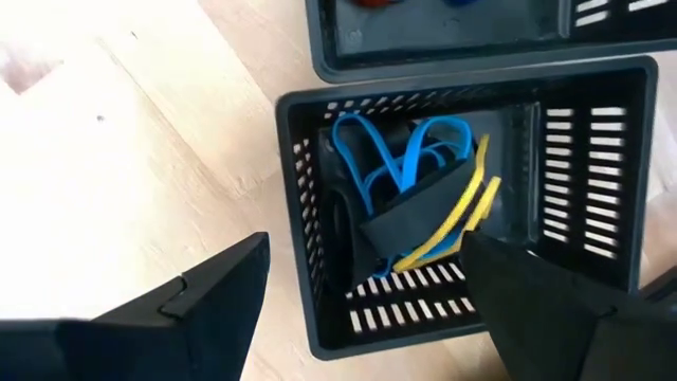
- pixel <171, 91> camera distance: 6.6 inches.
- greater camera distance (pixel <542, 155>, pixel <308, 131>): Pixel <542, 155>.
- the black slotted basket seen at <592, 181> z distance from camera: 6.6 inches.
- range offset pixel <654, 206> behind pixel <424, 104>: 2.2 inches.
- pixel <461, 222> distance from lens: 5.8 inches.
